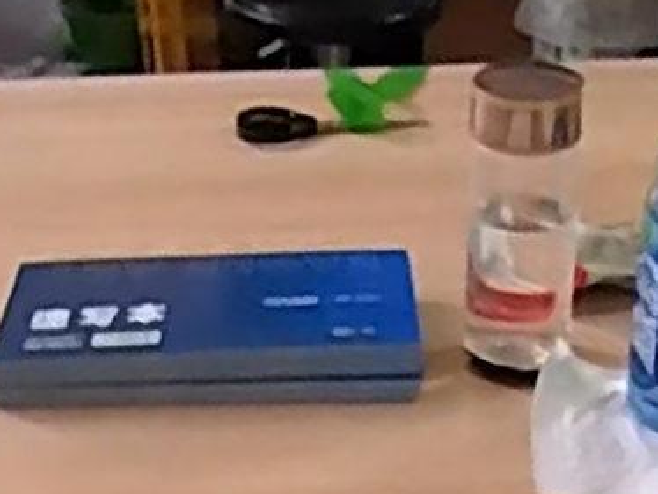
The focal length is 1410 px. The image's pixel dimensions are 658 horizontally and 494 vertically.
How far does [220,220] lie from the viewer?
3.769 feet

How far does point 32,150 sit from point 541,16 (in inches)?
69.28

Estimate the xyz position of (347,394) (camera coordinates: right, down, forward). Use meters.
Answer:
(0.011, 0.089, 0.838)

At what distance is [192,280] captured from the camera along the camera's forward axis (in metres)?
0.908

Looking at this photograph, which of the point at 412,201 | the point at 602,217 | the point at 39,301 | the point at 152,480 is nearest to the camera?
the point at 152,480

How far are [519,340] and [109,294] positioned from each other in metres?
0.259

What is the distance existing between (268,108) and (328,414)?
1.403 feet

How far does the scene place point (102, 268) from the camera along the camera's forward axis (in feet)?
3.021

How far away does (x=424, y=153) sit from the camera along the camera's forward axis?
118.6cm

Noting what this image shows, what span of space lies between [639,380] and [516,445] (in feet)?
0.261

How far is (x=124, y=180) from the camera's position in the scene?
3.804ft

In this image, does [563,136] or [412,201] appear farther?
[412,201]

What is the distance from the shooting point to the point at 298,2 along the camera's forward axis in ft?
7.339

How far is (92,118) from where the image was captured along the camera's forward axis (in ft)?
3.906

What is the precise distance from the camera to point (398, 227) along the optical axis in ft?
3.785

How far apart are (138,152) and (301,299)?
1.130 feet

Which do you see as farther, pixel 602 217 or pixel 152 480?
pixel 602 217

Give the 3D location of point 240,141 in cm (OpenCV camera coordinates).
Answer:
(-7.4, -8.8, 118.0)

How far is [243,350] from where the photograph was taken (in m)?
0.848

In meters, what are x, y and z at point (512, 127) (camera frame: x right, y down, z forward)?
(0.105, -0.068, 0.803)

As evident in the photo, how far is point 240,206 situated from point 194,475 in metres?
0.404

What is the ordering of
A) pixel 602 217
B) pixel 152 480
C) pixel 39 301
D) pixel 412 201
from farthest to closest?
pixel 412 201 → pixel 602 217 → pixel 39 301 → pixel 152 480
